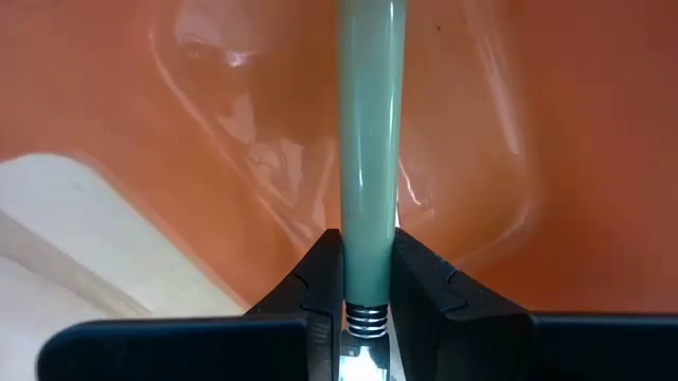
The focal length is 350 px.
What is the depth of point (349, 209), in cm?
8.8
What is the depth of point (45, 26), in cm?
11.4
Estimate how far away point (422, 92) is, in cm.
14.3
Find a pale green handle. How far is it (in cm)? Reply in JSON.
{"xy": [373, 17], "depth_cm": 7.4}
